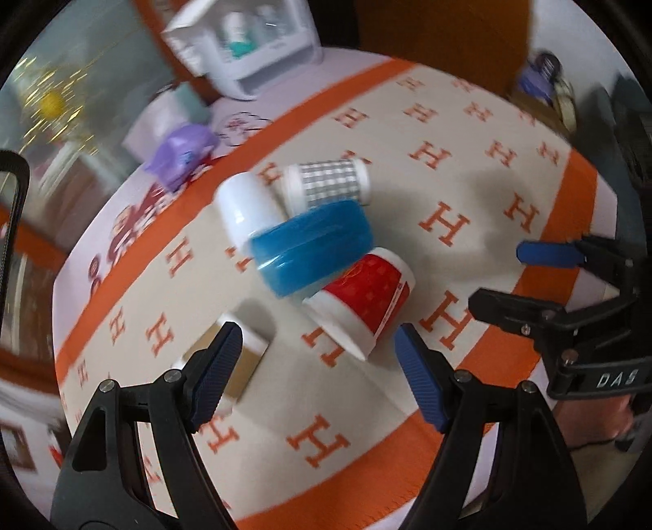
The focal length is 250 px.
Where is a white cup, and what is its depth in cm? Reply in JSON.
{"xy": [250, 210], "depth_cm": 26.6}
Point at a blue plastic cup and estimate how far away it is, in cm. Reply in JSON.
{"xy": [324, 240], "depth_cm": 22.2}
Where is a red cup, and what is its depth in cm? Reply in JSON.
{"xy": [356, 306], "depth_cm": 18.1}
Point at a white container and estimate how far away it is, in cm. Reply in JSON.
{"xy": [252, 52], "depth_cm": 38.6}
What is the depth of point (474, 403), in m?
0.06
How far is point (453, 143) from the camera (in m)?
0.31
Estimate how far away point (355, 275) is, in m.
0.20
